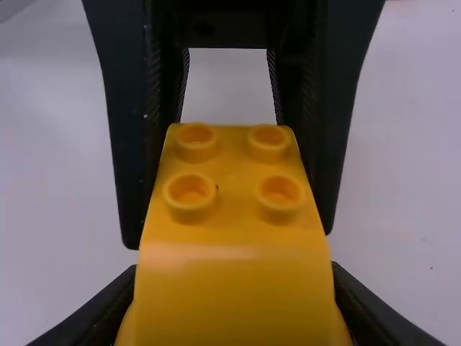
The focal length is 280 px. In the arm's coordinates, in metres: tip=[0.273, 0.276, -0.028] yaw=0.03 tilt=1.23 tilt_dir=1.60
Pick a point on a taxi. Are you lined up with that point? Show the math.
Taxi: pixel (234, 223)
Going straight down, the gripper lands at: (233, 279)
Error right in the image ≈ 0.001 m
Error up in the image ≈ -0.011 m (measured parallel to the ground, though from here the point appears above the landing spot)
Image right, in the arm's axes = (cos(yaw), sin(yaw)) = (cos(0.03), sin(0.03)) = (1.000, 0.030)
Image up, in the arm's axes = (-sin(yaw), cos(yaw)) = (-0.030, 1.000)
Move = error right * image right + error up * image up = 0.001 * (1.000, 0.030) + (-0.011) * (-0.030, 1.000) = (0.001, -0.011) m
New position = tip + move = (0.273, 0.276) + (0.001, -0.011) = (0.274, 0.265) m
Length of the move = sqrt(0.001^2 + (-0.011)^2) = 0.011 m
Lined up (within 0.02 m)? 0.011 < 0.02, so yes
